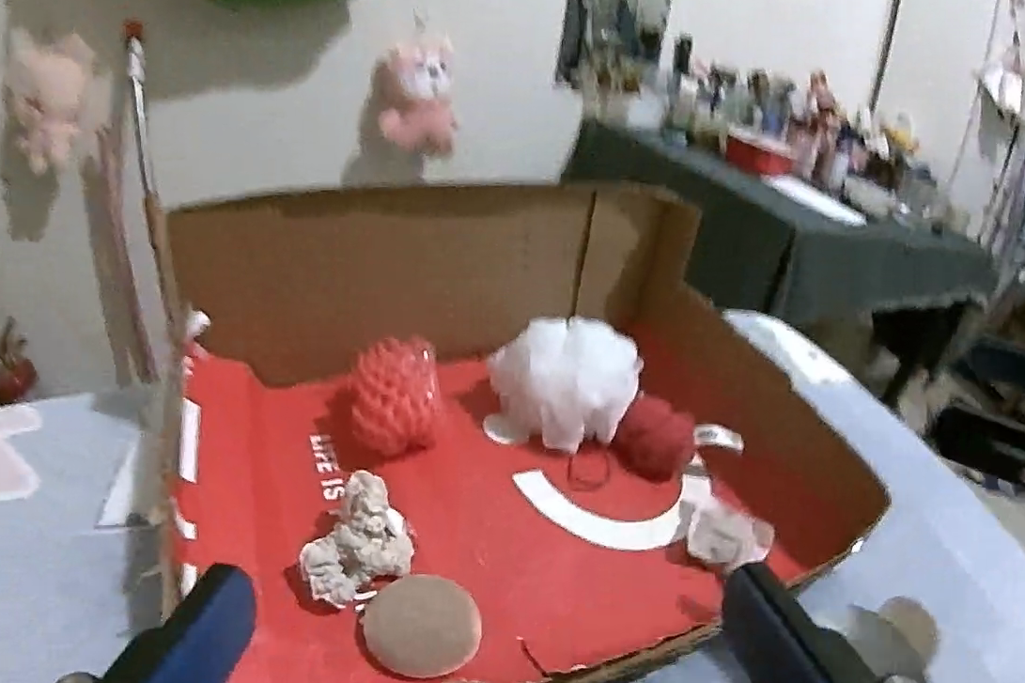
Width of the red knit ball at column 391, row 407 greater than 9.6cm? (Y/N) N
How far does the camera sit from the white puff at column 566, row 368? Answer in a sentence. From where the picture was taken, the white puff at column 566, row 368 is about 34.6cm away.
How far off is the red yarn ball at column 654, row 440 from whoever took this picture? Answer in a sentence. Measured from the camera, the red yarn ball at column 654, row 440 is 34.9cm away.
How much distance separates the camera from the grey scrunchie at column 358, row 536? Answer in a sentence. The range from the camera to the grey scrunchie at column 358, row 536 is 25.2cm.
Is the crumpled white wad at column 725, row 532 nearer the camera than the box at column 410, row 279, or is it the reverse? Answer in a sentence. In the depth comparison of the crumpled white wad at column 725, row 532 and the box at column 410, row 279, the closer one is the crumpled white wad.
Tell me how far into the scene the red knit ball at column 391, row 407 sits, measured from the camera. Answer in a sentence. Seen from the camera, the red knit ball at column 391, row 407 lies at a depth of 31.6cm.
